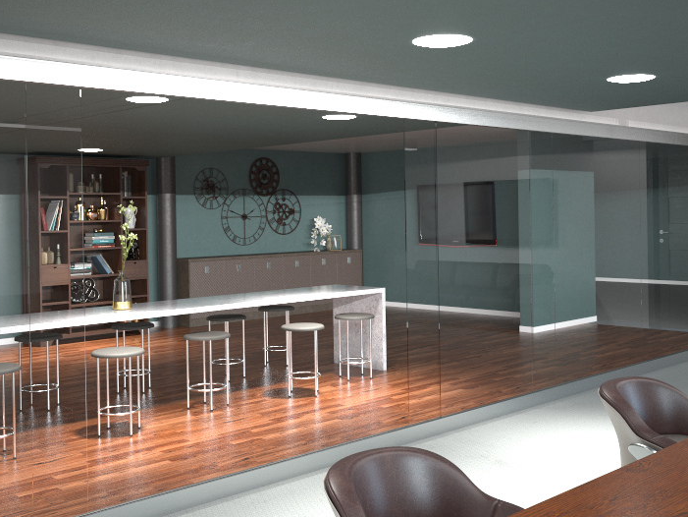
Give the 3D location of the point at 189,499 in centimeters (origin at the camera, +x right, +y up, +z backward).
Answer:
(-70, -110, -404)

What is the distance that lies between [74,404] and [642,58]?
2.98 m

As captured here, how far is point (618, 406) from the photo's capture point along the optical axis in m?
2.72

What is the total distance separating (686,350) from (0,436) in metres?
6.02

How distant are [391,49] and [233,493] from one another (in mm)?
2200

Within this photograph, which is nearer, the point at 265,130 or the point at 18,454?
the point at 18,454

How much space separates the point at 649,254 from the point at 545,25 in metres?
4.32

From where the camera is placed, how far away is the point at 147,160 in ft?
32.5

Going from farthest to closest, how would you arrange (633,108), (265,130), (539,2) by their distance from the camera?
(265,130)
(633,108)
(539,2)

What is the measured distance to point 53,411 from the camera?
11.8 feet

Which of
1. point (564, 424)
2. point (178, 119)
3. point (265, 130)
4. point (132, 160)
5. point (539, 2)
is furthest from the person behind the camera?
point (132, 160)

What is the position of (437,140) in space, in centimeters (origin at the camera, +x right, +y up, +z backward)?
(56, 71, -523)

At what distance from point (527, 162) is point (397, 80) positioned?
166 cm

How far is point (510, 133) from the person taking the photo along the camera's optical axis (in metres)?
5.75

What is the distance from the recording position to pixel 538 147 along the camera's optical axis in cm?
598

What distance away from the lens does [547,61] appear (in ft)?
13.3

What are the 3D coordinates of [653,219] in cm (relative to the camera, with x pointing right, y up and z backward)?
(255, 32, -716)

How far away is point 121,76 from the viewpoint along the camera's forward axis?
3.72m

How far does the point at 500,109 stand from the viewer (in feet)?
18.1

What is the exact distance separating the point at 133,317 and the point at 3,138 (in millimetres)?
2494

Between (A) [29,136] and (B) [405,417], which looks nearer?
(A) [29,136]

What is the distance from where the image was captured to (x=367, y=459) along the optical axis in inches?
81.3

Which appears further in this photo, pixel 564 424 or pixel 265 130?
pixel 265 130
